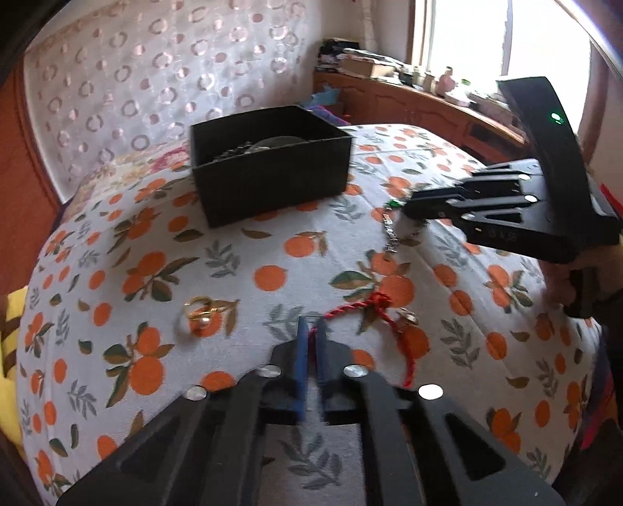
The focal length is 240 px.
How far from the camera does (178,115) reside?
140.2 centimetres

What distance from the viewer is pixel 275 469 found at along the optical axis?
81mm

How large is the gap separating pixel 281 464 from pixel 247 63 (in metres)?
2.19

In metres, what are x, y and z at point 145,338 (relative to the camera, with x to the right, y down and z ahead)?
(-0.104, 0.046, 0.119)

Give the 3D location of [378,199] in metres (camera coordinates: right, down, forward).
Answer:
(0.062, -0.060, 0.209)

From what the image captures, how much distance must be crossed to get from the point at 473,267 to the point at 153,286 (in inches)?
9.59

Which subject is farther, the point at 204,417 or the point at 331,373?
the point at 331,373

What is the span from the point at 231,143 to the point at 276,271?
0.577ft

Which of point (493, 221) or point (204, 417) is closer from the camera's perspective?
point (204, 417)

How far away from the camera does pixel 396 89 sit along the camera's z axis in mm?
1150

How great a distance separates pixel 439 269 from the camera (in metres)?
0.16

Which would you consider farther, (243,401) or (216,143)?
(216,143)

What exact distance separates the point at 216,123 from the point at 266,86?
6.364 feet

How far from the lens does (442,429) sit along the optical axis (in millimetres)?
48

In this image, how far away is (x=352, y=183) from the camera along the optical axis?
22.5 centimetres

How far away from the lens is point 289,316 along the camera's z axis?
13.5 centimetres

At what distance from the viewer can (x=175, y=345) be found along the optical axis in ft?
0.39

